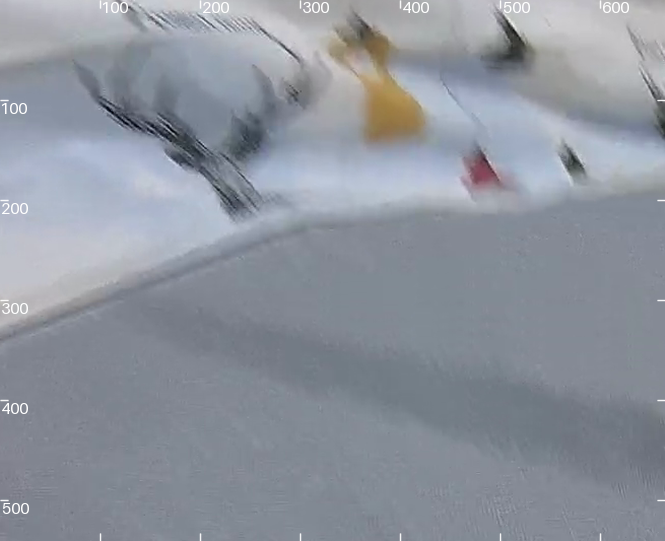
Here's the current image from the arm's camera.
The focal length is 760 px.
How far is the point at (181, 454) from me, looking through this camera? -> About 27.0 centimetres.
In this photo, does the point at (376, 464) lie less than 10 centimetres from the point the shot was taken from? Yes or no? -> No.
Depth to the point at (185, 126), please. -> Somewhere near 53.0 centimetres.
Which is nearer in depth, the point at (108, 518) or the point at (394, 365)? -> The point at (108, 518) is in front.
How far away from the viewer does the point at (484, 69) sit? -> Close to 68.5 centimetres.
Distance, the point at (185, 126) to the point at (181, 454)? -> It comes to 31.5 centimetres.
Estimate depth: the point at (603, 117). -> I'd estimate 78.1 centimetres.
